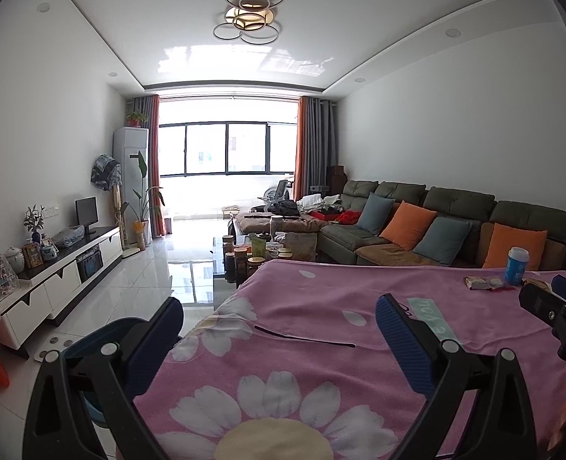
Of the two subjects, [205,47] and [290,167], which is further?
[290,167]

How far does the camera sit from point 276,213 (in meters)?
3.09

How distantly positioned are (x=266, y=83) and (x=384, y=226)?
2.69 m

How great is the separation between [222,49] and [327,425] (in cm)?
293.1

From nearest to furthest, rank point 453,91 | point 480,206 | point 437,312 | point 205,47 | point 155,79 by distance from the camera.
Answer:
point 437,312
point 480,206
point 453,91
point 205,47
point 155,79

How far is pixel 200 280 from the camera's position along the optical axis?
2069mm

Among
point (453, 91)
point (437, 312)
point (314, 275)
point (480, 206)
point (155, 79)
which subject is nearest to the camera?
point (437, 312)

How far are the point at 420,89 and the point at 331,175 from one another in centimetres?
200.8

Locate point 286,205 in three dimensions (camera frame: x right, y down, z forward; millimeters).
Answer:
(46, -326, 3131)

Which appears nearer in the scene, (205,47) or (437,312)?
(437,312)

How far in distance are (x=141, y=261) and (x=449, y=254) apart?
9.675 feet

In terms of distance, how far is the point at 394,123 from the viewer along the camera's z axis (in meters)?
2.40

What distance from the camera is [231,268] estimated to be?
124.2 centimetres

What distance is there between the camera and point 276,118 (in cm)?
460.9

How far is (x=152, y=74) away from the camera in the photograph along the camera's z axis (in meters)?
2.34

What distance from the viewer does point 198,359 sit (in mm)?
206

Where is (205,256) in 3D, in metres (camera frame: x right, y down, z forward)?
(-0.916, 0.312, 2.712)

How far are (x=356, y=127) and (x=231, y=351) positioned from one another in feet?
11.91

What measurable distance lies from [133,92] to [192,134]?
1.83m

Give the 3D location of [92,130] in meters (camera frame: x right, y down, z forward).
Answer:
(-2.286, -1.193, 1.982)

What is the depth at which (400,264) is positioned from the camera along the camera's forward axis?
1.37 meters

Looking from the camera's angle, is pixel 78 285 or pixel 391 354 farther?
pixel 78 285

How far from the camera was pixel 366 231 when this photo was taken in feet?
7.17
